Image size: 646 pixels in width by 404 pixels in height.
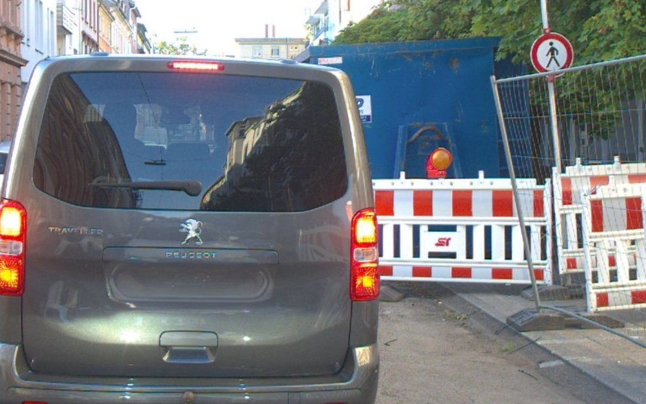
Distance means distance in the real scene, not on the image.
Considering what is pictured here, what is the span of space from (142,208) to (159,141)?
0.97ft

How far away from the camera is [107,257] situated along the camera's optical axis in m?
4.72

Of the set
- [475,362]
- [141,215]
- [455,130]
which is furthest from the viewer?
[455,130]

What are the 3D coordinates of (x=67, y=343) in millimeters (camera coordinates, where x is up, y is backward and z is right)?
(-595, -4744, -1127)

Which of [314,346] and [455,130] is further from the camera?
[455,130]

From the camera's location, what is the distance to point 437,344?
28.3 feet

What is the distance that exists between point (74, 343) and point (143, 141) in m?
0.90

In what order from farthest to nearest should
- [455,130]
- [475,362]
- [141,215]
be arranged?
[455,130] > [475,362] > [141,215]

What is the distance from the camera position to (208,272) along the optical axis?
15.7ft

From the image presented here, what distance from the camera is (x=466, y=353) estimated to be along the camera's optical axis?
26.8 feet

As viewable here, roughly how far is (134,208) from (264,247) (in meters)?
0.60

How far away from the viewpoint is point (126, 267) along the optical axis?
4.71m

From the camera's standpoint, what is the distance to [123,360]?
15.2 ft

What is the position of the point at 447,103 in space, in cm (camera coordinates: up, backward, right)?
(108, -1248, 143)

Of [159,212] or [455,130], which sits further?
[455,130]

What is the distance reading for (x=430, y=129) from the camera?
12.2m

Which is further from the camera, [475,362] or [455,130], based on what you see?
[455,130]

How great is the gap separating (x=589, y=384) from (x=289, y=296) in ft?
9.66

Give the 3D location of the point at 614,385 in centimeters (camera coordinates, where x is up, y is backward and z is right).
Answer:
(-110, -698, 184)

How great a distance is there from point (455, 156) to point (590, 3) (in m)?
2.42

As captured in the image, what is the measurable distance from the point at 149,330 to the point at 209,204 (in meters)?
0.59

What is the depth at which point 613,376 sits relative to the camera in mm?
7107

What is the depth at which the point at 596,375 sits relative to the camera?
717cm
